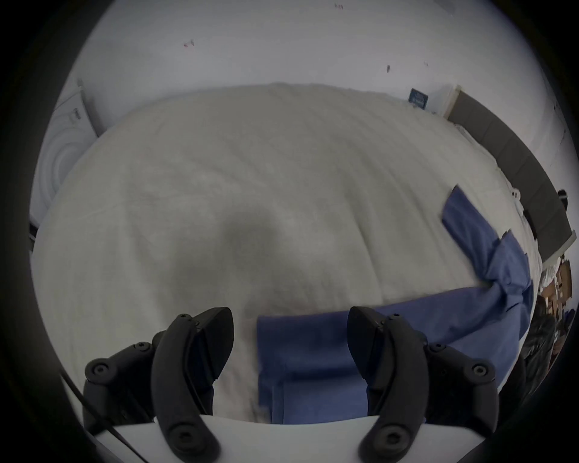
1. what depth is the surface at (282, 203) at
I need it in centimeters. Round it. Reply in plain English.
The surface at (282, 203) has a depth from the camera of 16 cm.
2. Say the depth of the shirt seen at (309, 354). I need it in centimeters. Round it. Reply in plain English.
In this image, the depth of the shirt seen at (309, 354) is roughly 10 cm.
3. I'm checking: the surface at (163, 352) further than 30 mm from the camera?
Yes
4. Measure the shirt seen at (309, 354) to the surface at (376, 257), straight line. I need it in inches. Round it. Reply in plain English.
The straight-line distance between the shirt seen at (309, 354) and the surface at (376, 257) is 4 in.
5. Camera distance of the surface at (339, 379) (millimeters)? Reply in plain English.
The camera sees the surface at (339, 379) at a depth of 89 mm.
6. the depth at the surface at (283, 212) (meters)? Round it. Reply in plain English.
From the viewpoint of this photo, the surface at (283, 212) is 0.16 m away.
